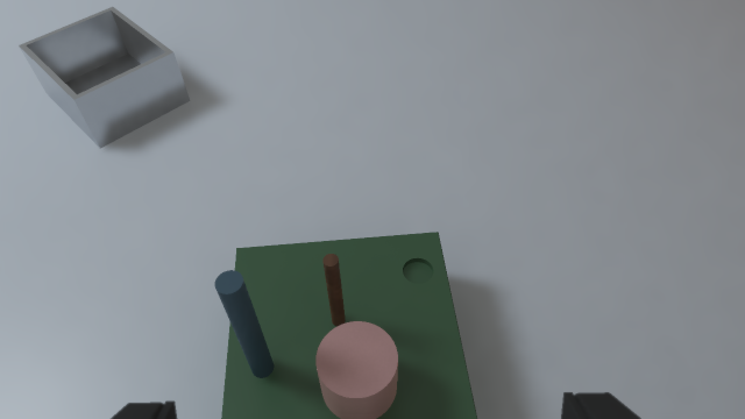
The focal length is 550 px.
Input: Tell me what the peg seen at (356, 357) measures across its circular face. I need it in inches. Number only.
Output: 1.3
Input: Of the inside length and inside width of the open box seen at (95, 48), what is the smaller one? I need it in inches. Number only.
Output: 2.7
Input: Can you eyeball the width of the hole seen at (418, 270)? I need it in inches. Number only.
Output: 0.6
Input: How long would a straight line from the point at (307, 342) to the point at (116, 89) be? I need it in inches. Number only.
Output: 9.6
